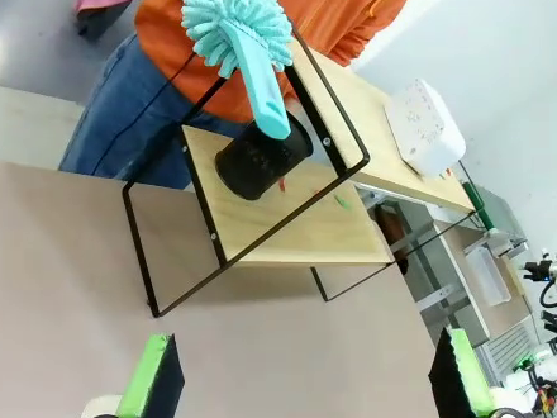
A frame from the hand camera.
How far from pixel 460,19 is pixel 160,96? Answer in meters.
That's roughly 1.980 m.
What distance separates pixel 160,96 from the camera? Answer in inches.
About 34.4 in from the camera.
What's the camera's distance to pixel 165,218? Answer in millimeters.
Somewhere near 704 mm.
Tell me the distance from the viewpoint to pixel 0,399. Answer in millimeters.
Maybe 378 mm.
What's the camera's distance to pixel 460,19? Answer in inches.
About 87.1 in.
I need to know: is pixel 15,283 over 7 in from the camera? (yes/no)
yes
